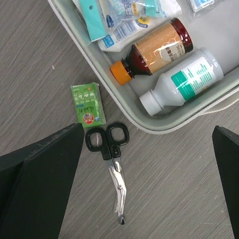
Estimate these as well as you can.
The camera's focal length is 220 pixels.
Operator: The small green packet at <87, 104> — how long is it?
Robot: About 5.7 cm.
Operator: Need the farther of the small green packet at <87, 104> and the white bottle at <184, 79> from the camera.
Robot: The small green packet.
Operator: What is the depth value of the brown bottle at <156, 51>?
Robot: About 25.4 cm.
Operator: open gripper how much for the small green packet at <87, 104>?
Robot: About 3.5 cm.
